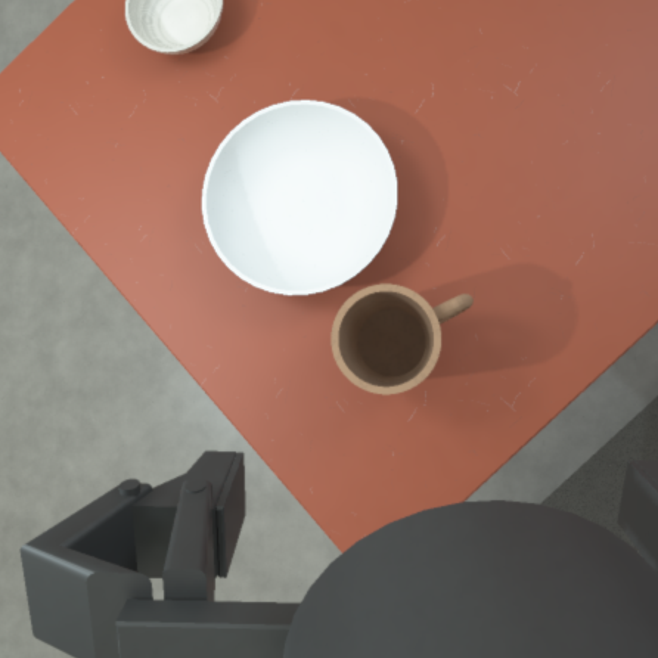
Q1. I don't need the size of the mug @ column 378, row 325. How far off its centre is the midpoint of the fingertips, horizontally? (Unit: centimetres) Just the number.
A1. 5.3

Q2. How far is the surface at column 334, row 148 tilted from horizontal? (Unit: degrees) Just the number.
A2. 36

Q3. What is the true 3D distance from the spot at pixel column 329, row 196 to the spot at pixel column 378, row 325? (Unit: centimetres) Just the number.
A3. 11.5

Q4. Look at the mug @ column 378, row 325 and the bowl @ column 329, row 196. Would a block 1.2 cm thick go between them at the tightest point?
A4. Yep

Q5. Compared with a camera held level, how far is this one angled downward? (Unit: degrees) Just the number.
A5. 80

